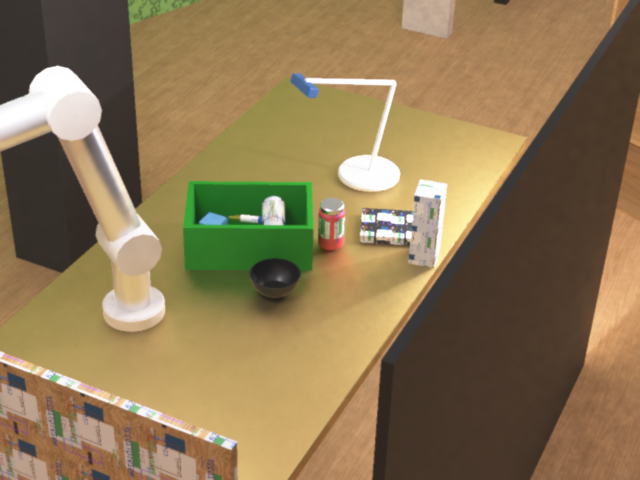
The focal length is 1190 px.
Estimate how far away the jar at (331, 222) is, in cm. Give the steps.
Physical size: about 12.7 cm
Opposite edges: (330, 250), (332, 198)
Size in pixels = sqrt((332 - 330)^2 + (250 - 198)^2) = 52 px
Depth = focal length * physical size / size in pixels = 1190 * 12.7 / 52 = 290.6 cm
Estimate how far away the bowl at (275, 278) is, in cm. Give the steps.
Physical size: about 11.3 cm
Opposite edges: (250, 278), (299, 278)
Size in pixels = 299 - 250 = 49 px
Depth = focal length * physical size / size in pixels = 1190 * 11.3 / 49 = 274.4 cm
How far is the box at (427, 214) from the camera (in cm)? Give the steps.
Physical size: about 20.8 cm
Opposite edges: (422, 265), (431, 181)
Size in pixels = sqrt((431 - 422)^2 + (265 - 181)^2) = 84 px
Depth = focal length * physical size / size in pixels = 1190 * 20.8 / 84 = 294.7 cm
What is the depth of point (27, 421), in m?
2.132
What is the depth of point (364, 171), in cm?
313.2
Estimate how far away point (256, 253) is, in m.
2.765
